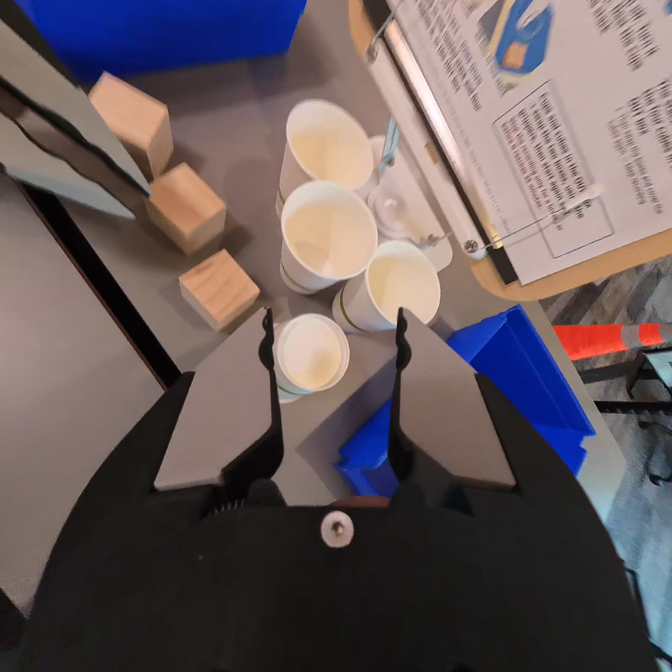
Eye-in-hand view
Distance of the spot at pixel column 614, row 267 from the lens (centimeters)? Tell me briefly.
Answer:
23.2 cm.
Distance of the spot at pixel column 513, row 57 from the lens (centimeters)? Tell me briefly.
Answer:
21.4 cm.
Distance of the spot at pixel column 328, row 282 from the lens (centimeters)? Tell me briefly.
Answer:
26.9 cm.
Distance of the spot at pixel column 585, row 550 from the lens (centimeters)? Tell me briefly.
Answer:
5.1 cm.
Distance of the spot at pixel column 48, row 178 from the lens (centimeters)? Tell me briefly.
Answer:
17.4 cm.
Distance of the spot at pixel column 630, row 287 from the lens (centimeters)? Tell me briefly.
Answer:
244.5 cm.
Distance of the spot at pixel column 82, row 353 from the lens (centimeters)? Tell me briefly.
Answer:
Estimated at 25.2 cm.
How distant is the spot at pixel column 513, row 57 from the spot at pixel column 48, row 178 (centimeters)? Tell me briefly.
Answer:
Looks like 33.4 cm.
